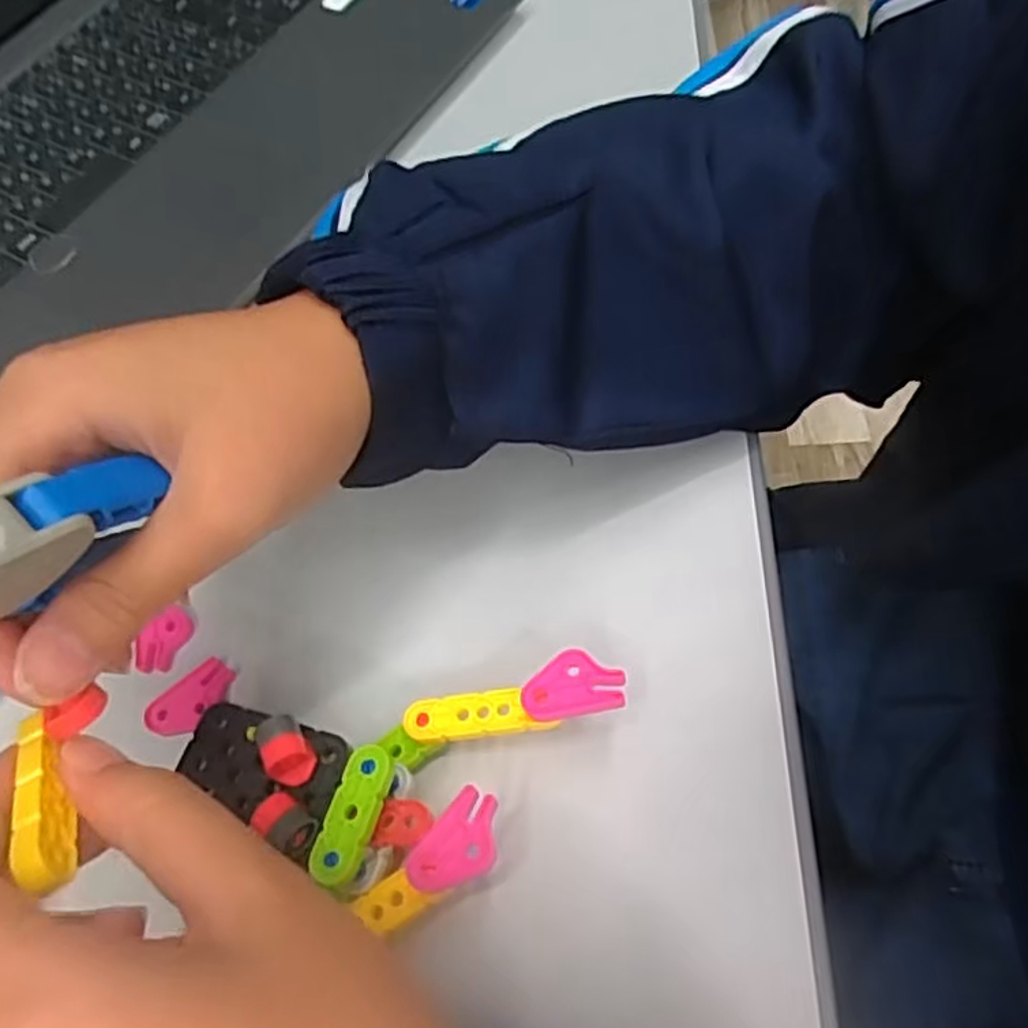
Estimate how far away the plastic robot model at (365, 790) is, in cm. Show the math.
Edge pixels: (586, 651), (364, 921)
Actual size ≈ 10.0 cm
Apparent size = √((586 - 364)² + (921 - 651)²) = 350 px
Focal length ≈ 830 px
Depth = focal length × actual size / apparent size = 830 × 10.0 / 350 = 23.7 cm
